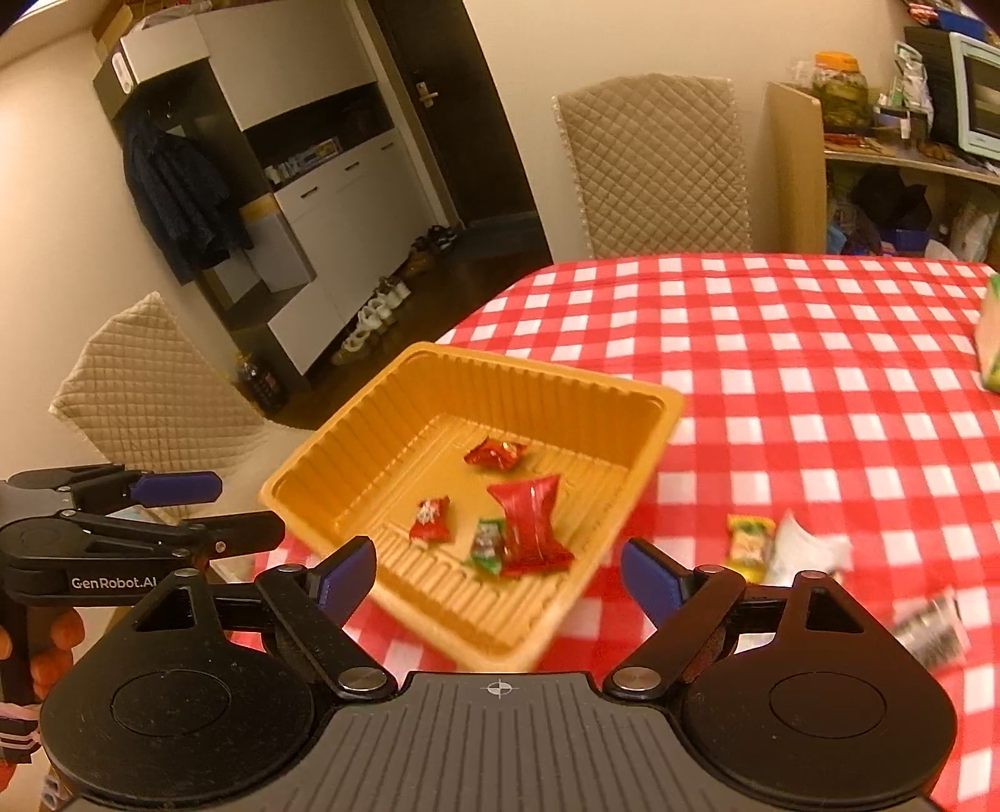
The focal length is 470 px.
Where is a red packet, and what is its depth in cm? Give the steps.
Pixel: (532, 548)
Endpoints: (523, 481), (538, 572)
Apparent span = sqrt((538 - 523)**2 + (572 - 481)**2) = 92 px
True span ~ 6.2 cm
Depth = focal length * true span / apparent span = 470 * 6.2 / 92 = 31.7 cm
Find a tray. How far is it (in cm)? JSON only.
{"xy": [394, 449], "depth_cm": 42.6}
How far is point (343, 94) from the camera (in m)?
2.128
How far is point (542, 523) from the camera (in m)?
0.293
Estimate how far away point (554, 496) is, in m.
0.300
